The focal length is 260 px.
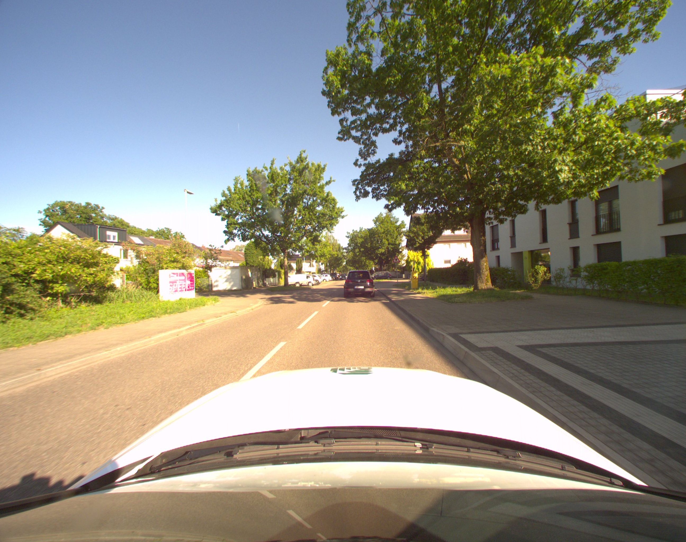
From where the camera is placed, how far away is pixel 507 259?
2221cm

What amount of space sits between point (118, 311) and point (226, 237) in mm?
16567

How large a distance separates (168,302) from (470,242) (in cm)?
1469

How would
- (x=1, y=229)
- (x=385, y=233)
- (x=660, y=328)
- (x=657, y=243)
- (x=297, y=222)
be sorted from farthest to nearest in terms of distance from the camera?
(x=385, y=233), (x=297, y=222), (x=657, y=243), (x=1, y=229), (x=660, y=328)

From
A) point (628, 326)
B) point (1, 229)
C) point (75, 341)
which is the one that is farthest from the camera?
point (1, 229)

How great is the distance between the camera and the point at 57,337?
6.15 metres

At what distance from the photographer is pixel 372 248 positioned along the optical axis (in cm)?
5569

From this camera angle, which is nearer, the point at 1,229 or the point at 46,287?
the point at 1,229

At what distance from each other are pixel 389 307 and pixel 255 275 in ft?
67.2

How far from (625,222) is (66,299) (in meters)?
24.9

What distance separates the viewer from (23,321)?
7.49m

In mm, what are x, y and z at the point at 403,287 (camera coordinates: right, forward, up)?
(4756, 21819, -1475)

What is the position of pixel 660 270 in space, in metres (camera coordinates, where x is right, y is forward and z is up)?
(9.06, 7.42, -0.02)

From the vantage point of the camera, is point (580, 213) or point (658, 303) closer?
point (658, 303)

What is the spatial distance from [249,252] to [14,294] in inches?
1641

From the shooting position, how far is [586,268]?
9830 millimetres

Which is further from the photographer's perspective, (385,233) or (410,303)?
(385,233)

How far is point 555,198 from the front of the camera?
12.6 m

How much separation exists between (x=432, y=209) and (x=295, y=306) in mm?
9105

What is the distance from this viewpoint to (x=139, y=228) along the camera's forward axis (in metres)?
57.4

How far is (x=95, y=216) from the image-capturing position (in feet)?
161

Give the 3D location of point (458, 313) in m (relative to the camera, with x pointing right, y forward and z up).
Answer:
(3.32, 7.70, -1.30)

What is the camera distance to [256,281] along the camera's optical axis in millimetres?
29755
